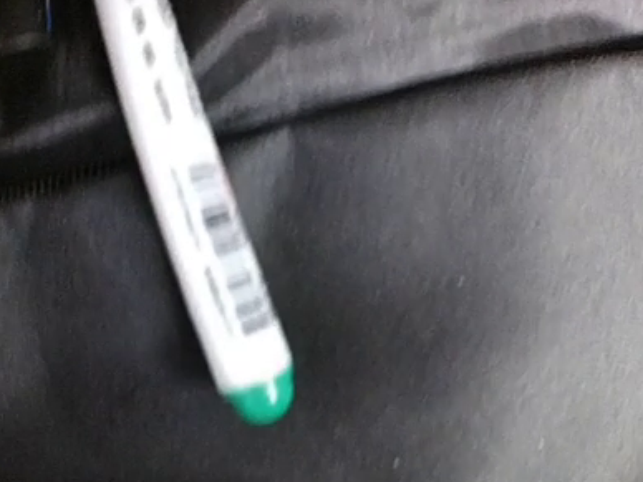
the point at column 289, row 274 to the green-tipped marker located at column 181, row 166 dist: 1.0 inches
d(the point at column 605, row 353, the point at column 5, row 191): 4.3 inches
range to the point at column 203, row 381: 3.4 inches
